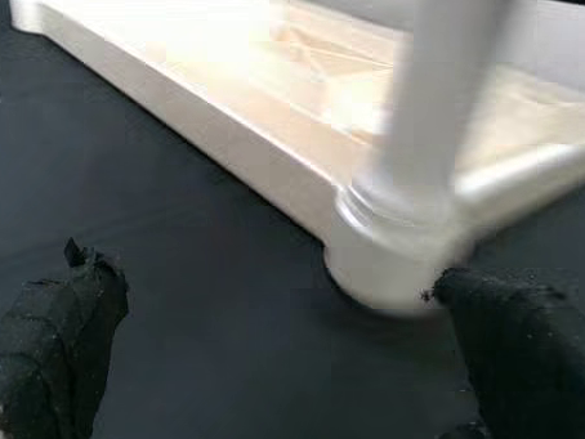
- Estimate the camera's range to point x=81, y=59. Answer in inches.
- About 16.6 in.
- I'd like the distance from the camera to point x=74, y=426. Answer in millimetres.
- About 73 mm.
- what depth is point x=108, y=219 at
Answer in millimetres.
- About 241 mm.
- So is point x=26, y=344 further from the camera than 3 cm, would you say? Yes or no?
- Yes.
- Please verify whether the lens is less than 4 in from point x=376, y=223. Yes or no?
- No.
